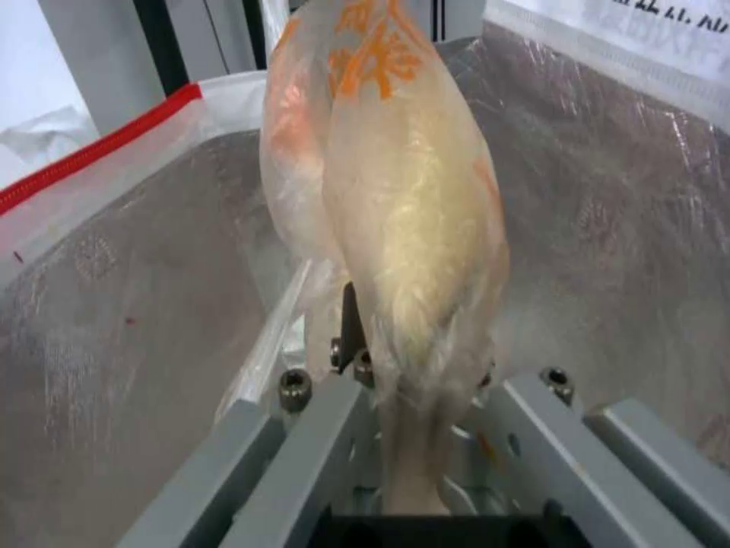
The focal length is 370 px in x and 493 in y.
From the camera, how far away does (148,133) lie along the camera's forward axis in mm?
236

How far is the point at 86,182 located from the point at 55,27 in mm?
598

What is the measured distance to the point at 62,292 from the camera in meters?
0.216

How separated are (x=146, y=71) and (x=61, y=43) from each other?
0.194 metres

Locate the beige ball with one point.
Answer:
(396,199)

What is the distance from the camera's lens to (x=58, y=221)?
20.8 centimetres

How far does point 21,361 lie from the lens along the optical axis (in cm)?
20.0

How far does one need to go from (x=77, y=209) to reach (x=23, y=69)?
25.59 inches

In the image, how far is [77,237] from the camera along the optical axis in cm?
22.0

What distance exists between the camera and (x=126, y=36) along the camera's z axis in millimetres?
757

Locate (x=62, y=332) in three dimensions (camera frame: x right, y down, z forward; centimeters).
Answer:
(-17.5, 2.6, 21.4)

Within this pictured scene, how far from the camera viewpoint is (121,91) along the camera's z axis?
0.751 metres

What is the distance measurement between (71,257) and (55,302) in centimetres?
2.1

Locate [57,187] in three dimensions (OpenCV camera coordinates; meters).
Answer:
(-0.168, -0.035, 0.202)

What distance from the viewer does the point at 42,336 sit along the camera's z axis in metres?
0.208
